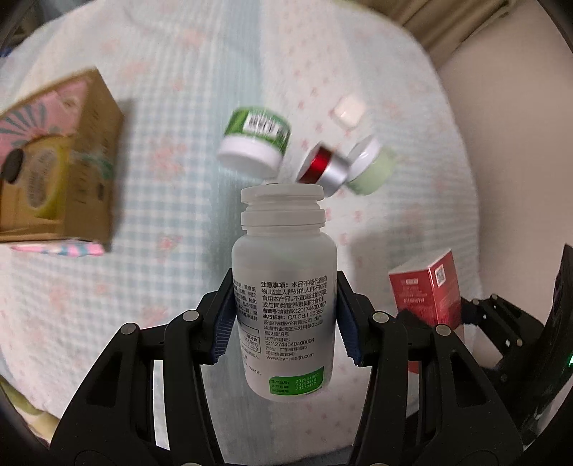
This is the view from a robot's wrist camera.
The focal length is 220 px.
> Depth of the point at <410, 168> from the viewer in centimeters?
30.7 cm
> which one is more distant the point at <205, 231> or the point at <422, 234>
The point at <422, 234>
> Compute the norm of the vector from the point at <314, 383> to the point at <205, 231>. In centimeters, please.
16.5 cm
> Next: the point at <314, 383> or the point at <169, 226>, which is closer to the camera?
The point at <314, 383>
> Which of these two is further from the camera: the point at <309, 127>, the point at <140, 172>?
The point at <309, 127>
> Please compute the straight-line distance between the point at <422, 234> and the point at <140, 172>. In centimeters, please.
38.1 cm
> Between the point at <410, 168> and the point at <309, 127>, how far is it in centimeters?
18.0 cm
